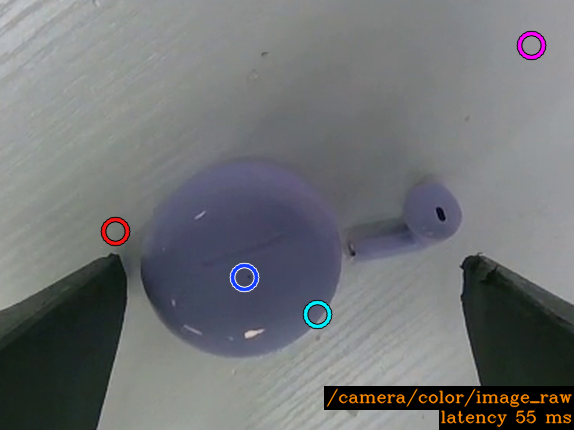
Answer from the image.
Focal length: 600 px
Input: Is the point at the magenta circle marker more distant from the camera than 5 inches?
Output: Yes.
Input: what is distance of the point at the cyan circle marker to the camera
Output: 5.8 inches.
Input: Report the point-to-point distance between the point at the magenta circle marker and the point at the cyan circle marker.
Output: 3.7 inches.
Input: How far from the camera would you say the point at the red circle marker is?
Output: 5.9 inches.
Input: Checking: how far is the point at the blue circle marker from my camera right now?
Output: 5.5 inches.
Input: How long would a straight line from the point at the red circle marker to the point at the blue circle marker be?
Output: 1.4 inches.
